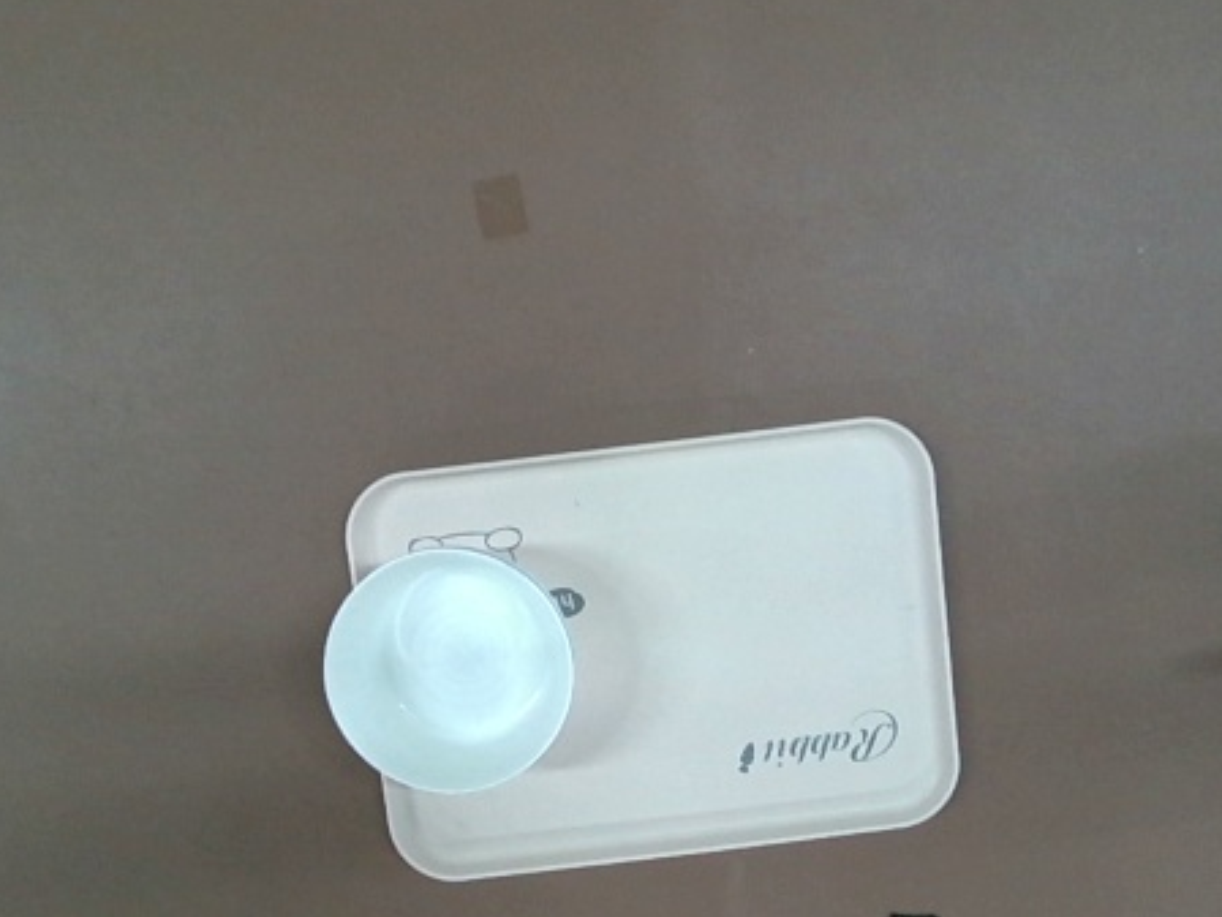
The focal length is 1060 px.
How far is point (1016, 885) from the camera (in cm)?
57.6
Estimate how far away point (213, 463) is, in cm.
54.6
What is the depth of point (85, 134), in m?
0.53
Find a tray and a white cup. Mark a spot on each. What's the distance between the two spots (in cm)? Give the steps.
Tray: at (749, 583), depth ≈ 55.5 cm
White cup: at (447, 657), depth ≈ 54.1 cm
Gap across the image ≈ 16.0 cm
Depth gap = 55.5 - 54.1 = 1.4 cm
Distance = √(gap across the image² + depth gap²) = √(16.0² + 1.4²) = 16.1 cm
